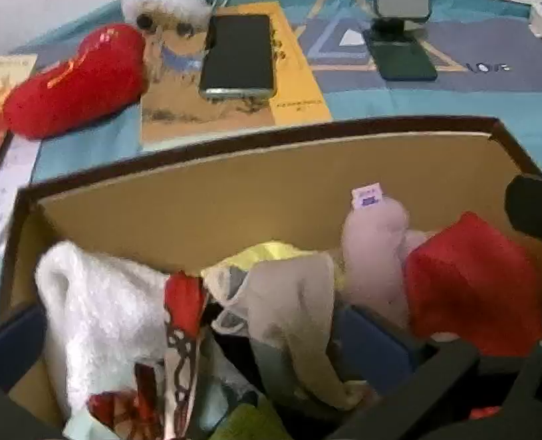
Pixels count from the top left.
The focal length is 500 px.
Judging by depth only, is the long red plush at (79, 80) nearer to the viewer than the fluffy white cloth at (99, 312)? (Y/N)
N

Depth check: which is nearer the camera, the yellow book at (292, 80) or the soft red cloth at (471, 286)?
the soft red cloth

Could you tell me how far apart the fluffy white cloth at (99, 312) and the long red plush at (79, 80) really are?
28.6 centimeters

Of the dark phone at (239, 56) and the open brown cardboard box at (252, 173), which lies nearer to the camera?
the open brown cardboard box

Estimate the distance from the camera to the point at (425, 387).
7.8 centimeters

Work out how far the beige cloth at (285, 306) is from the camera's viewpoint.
21.4 centimeters

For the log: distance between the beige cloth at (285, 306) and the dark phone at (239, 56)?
35.3 centimeters

